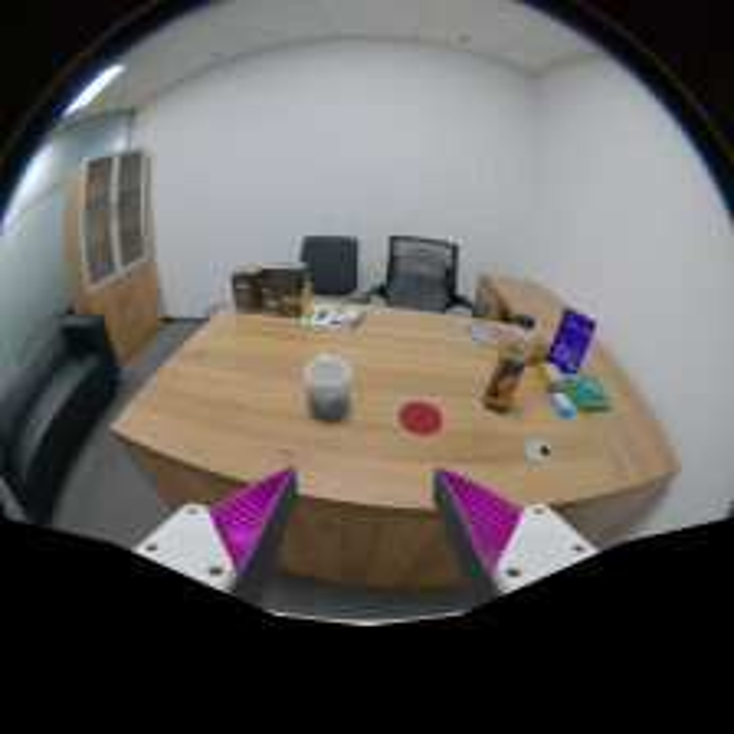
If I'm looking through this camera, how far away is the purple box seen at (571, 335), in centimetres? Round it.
~71 centimetres.
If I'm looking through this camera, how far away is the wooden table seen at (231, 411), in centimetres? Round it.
~55 centimetres.
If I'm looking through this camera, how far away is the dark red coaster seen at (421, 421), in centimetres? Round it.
~57 centimetres.
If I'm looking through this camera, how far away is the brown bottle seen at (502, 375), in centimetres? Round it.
~55 centimetres.
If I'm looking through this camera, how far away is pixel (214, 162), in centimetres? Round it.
~154 centimetres.
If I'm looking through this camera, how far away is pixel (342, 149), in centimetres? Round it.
~154 centimetres.
